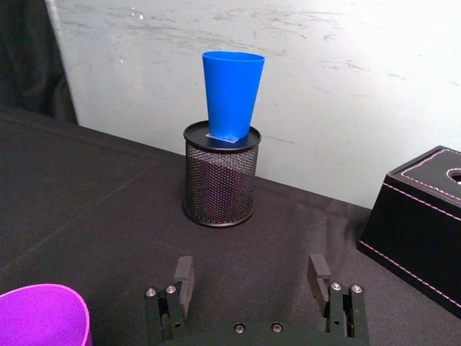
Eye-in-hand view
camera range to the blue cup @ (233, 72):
25 centimeters
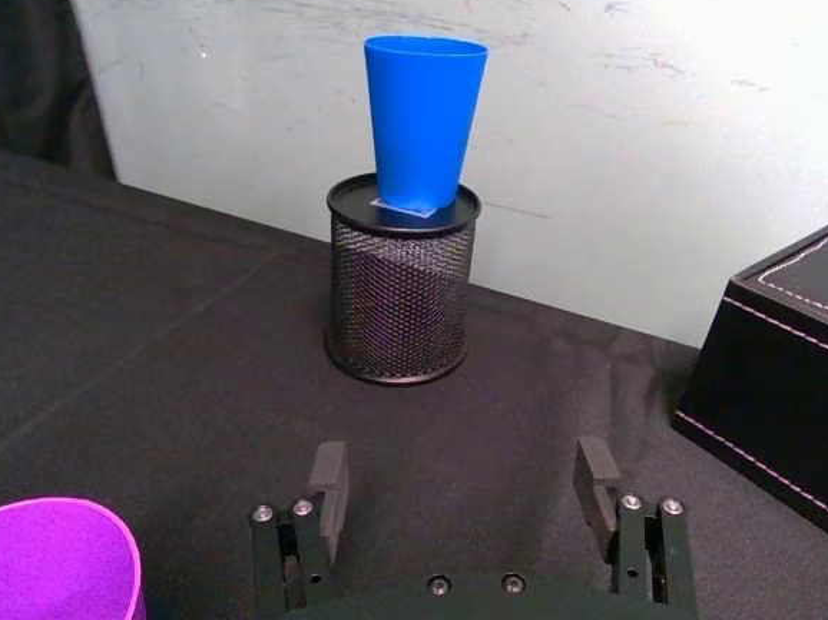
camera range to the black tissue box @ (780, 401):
25 centimeters
